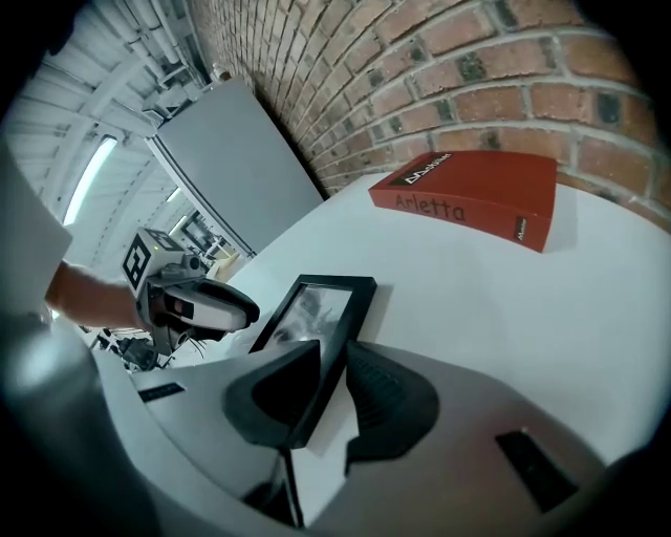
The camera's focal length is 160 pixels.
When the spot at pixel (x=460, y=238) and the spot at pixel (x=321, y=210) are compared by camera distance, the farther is the spot at pixel (x=321, y=210).
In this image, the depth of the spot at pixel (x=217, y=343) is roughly 25.3 cm.
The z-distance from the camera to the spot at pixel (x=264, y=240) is 81.2 cm.
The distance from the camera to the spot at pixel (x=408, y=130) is 26.0 cm.
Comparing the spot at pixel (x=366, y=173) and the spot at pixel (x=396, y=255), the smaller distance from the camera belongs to the spot at pixel (x=396, y=255).
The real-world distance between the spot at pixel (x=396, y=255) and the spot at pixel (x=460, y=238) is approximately 7.2 cm.
